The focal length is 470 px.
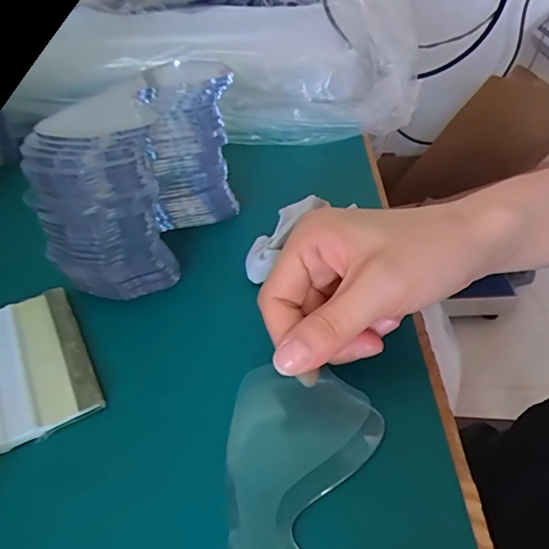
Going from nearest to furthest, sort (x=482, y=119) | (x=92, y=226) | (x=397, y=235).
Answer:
(x=397, y=235) → (x=92, y=226) → (x=482, y=119)

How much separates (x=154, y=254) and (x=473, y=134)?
3.293 feet

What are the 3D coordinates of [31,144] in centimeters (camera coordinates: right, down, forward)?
(-12.6, -6.8, 24.2)

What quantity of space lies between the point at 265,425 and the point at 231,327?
0.15m

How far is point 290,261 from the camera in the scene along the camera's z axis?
0.22m

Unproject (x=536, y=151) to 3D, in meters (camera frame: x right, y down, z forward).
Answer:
(0.647, -0.304, 1.153)

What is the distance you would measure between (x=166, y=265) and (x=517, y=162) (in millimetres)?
1129

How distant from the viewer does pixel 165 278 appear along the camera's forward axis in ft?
0.93

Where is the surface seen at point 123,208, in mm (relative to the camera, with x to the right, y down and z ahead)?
(-81, -36, 251)

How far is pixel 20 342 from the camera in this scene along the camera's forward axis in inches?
10.23

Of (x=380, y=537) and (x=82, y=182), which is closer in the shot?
(x=380, y=537)

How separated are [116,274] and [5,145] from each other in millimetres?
282

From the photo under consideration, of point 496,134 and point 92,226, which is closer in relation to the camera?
point 92,226

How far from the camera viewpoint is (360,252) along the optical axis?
0.686ft

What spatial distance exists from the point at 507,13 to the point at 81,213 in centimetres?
110.8

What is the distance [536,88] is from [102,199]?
1167 mm

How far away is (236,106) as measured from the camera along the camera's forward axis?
0.46m

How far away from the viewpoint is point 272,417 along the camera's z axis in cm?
24.1

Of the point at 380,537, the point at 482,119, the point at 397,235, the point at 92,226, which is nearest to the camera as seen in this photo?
the point at 380,537

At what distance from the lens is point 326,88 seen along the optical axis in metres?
0.48

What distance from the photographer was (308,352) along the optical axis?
20.2 centimetres

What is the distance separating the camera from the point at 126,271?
0.875 feet
